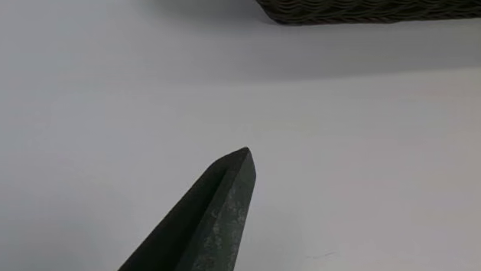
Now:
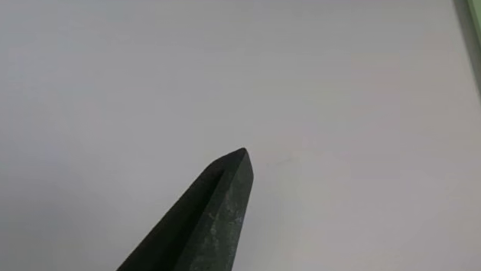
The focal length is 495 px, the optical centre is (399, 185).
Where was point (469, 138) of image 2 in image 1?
out of view
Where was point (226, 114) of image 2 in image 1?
[269, 200]
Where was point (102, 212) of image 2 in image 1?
out of view
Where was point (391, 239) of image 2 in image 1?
out of view
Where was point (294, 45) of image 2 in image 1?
[341, 133]
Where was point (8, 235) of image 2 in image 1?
out of view
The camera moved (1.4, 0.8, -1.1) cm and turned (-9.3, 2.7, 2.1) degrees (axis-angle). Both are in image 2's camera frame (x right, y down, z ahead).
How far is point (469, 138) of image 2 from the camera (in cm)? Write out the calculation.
Same point in image 1: out of view, so can't triangulate
Depth ~ 33.4 cm
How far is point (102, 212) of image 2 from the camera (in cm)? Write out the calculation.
Same point in image 1: out of view, so can't triangulate
Depth ~ 28.4 cm
